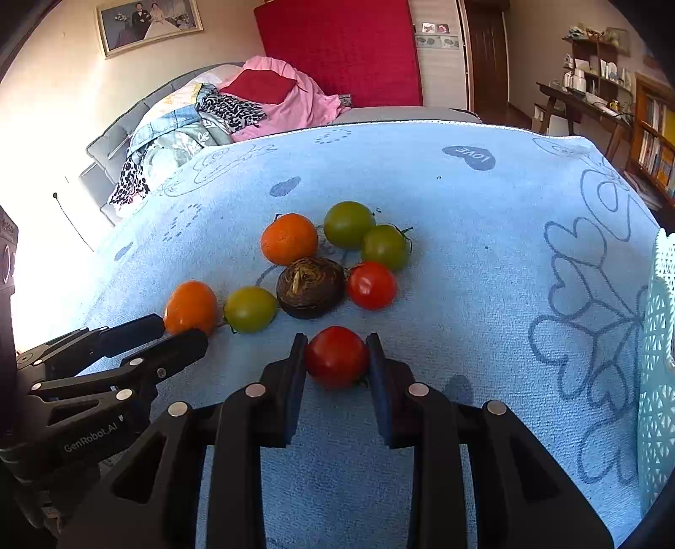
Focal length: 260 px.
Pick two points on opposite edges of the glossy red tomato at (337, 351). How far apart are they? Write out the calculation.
Physical size: about 2.9 cm
Edge pixels: (337, 325), (337, 389)
Size in the image = 389 - 325 = 64 px
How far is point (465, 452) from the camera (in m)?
0.085
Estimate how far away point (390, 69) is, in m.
2.077
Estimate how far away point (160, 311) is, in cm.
17.8
